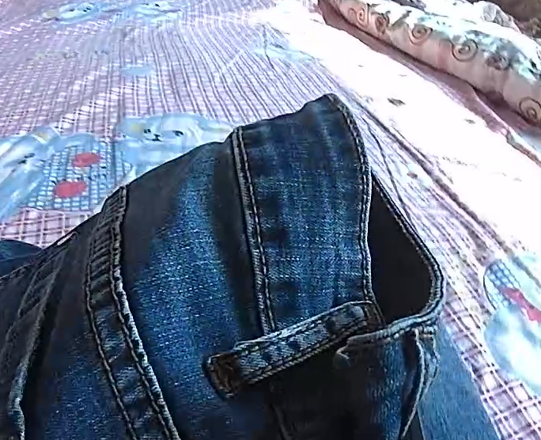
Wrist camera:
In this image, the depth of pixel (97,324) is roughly 12.7 cm.
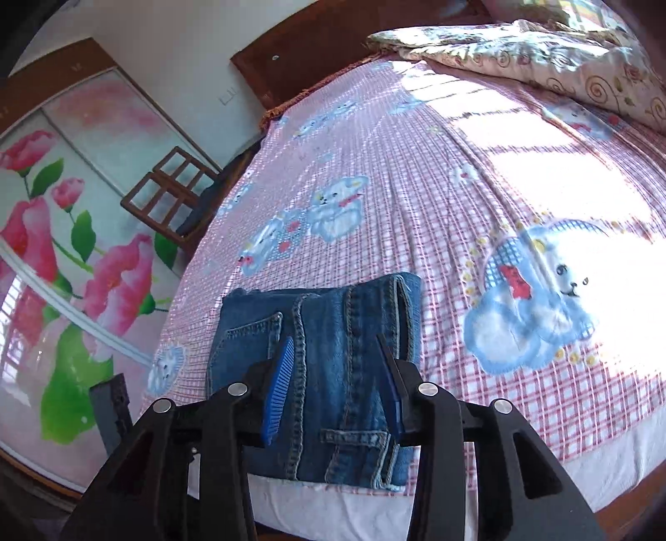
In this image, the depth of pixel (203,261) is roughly 63.3 cm.
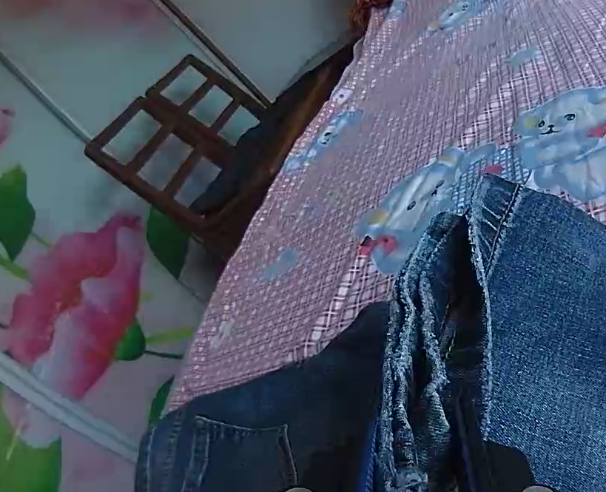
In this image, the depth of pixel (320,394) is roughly 31.7 cm.
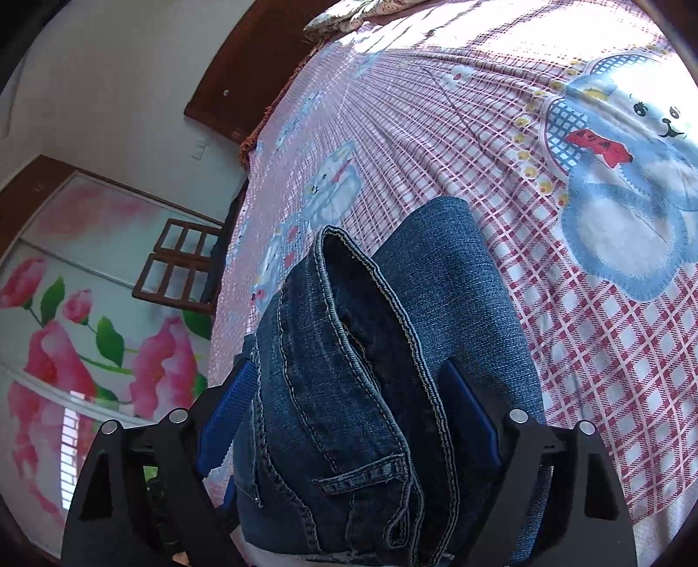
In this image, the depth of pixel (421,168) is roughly 19.7 cm.
